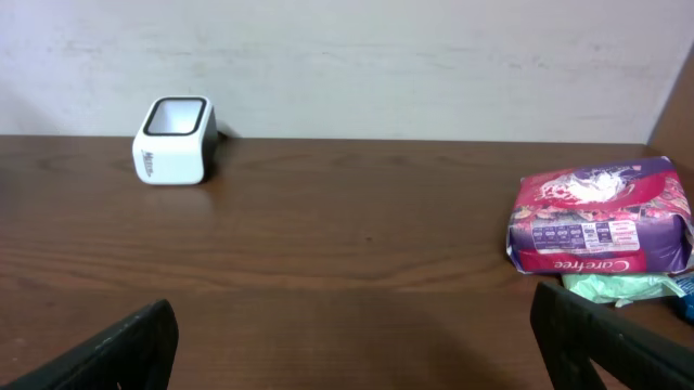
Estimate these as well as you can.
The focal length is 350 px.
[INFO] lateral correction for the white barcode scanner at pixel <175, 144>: left
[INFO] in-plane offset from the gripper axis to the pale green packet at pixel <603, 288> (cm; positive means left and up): -22.2, -12.8
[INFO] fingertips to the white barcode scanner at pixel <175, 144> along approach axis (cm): 34.8
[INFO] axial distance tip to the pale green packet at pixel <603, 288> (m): 0.169
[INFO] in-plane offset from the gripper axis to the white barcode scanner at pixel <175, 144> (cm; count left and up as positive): 21.2, -5.4
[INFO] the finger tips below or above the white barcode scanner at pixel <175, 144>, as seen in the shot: below
